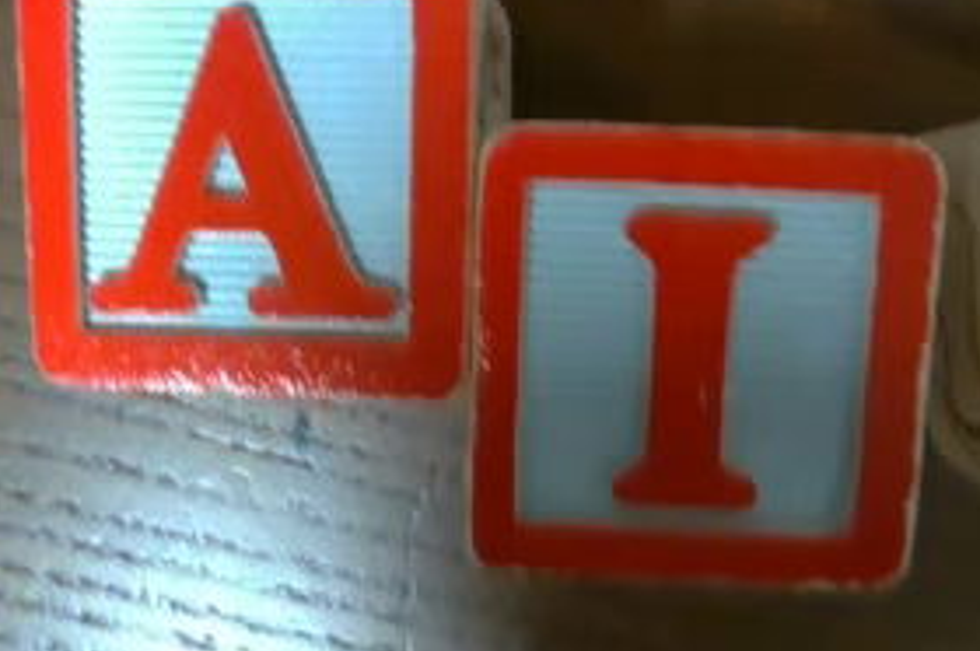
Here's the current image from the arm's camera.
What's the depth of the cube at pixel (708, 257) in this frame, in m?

It's roughly 0.073 m from the lens.

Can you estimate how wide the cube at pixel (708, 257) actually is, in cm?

2.9 cm

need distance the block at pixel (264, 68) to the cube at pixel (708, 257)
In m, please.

Around 0.031 m.

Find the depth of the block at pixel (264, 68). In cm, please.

Roughly 7.2 cm from the viewpoint.

